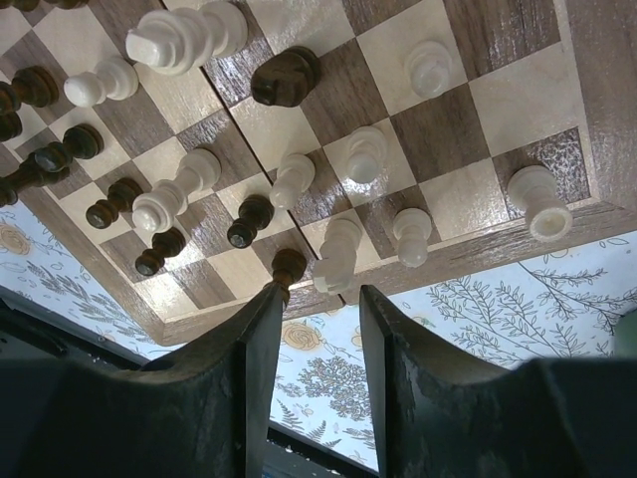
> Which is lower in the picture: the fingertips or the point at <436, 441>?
In the picture, the point at <436, 441> appears lower than the fingertips.
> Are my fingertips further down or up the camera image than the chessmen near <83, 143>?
The fingertips are further down in the camera image.
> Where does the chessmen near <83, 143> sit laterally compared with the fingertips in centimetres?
Something like 10.5 centimeters left.
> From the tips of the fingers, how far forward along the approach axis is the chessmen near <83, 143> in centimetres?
The chessmen near <83, 143> is 6.5 centimeters ahead.
